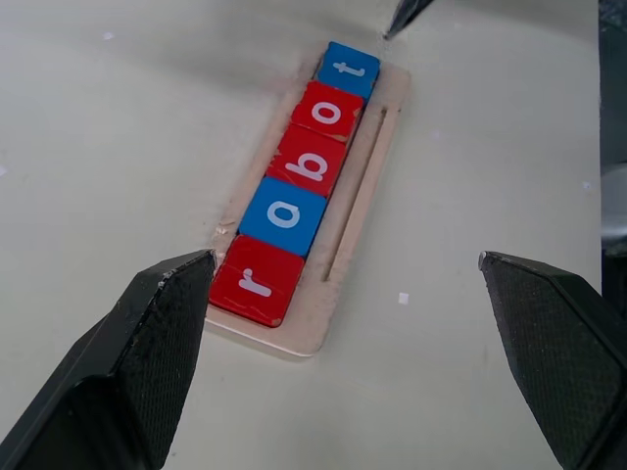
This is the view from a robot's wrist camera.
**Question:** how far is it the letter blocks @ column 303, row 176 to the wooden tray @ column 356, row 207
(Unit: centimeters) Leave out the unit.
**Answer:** 2.8

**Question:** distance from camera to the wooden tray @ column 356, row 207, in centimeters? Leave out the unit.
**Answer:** 18.1

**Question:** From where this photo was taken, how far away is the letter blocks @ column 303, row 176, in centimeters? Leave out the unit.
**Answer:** 17.9

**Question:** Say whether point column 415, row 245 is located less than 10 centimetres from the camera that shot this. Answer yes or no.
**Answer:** no

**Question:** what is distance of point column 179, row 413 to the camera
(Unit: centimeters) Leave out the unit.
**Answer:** 7.8

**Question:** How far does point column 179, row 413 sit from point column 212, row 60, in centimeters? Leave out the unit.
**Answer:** 18.9

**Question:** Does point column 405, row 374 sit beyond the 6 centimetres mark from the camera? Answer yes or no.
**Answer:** yes

